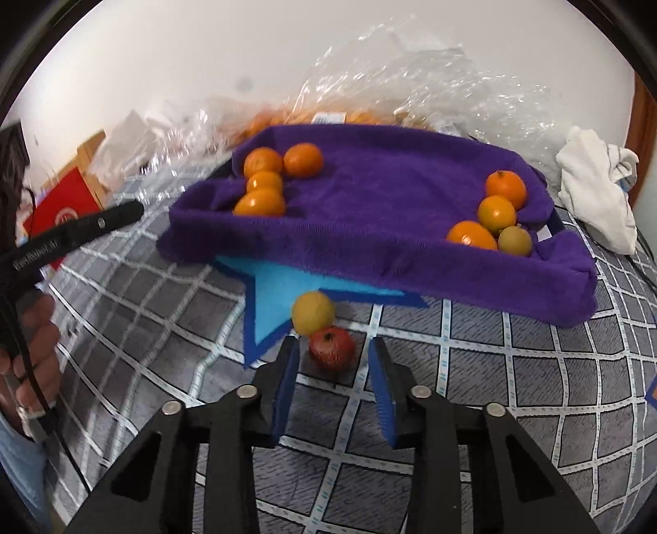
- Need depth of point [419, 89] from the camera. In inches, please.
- 11.7 inches
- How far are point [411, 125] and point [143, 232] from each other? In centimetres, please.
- 36.2 centimetres
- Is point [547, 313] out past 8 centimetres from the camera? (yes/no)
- Yes
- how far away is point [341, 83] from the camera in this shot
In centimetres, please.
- 32.1 centimetres
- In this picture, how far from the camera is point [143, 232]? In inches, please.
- 8.7 inches
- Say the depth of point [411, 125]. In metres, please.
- 0.288 metres
